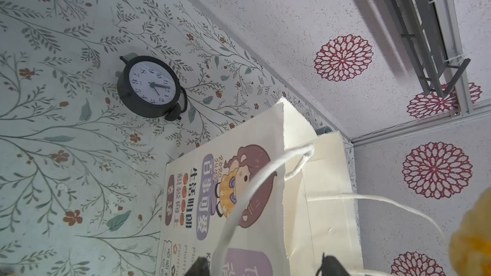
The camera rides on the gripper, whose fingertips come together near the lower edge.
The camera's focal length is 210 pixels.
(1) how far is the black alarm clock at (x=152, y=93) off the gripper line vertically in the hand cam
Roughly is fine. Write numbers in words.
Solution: One centimetre up.
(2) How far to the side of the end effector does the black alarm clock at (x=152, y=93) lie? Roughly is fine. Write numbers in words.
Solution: Nineteen centimetres left.
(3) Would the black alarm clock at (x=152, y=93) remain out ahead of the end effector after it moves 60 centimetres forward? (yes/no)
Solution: No.
